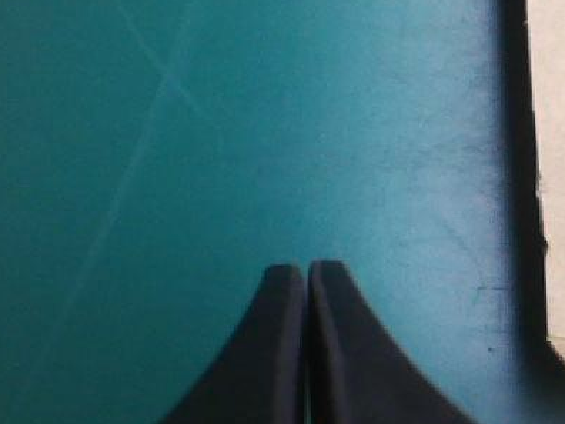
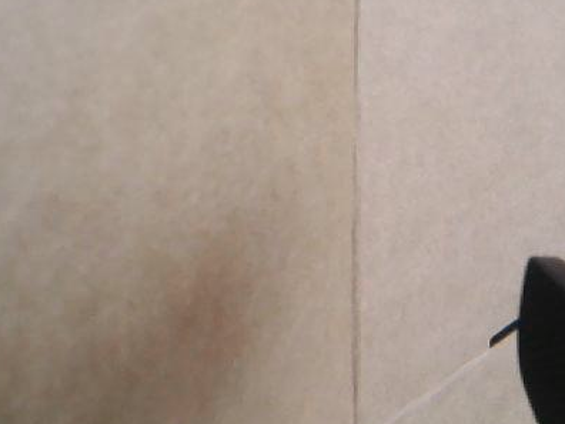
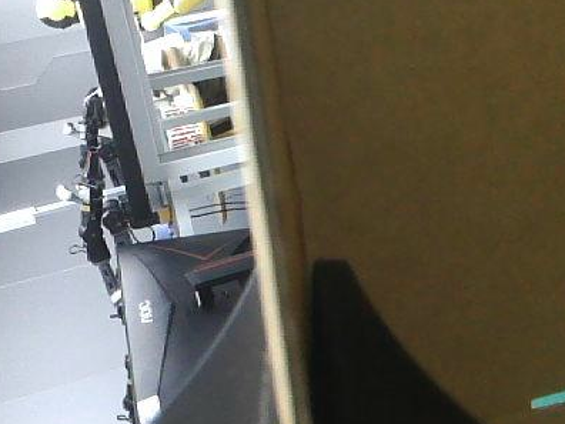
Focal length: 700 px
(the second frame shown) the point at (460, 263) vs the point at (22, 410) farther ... the point at (460, 263)
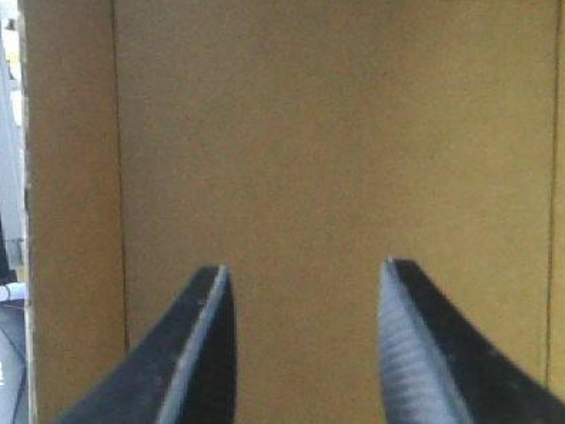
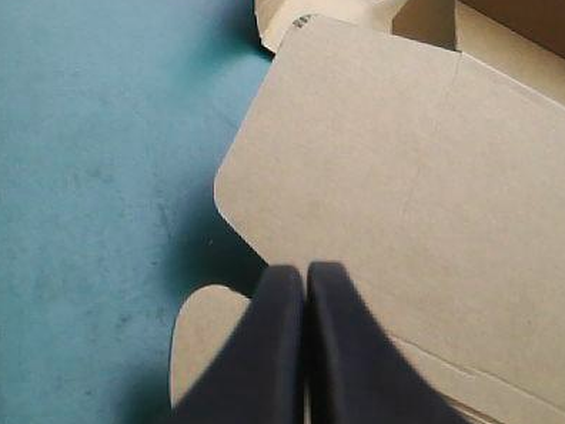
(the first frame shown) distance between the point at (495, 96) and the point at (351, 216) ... 6 cm
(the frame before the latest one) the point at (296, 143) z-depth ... 28 cm
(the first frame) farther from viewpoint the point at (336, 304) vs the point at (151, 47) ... the point at (151, 47)
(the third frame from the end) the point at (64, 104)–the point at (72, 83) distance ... 17 cm
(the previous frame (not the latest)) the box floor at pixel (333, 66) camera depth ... 27 cm
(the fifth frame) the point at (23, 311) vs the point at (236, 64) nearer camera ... the point at (23, 311)
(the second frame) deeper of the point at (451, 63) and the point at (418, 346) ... the point at (418, 346)
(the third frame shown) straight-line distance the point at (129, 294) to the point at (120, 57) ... 65 cm
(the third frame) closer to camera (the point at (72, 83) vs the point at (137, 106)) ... the point at (137, 106)
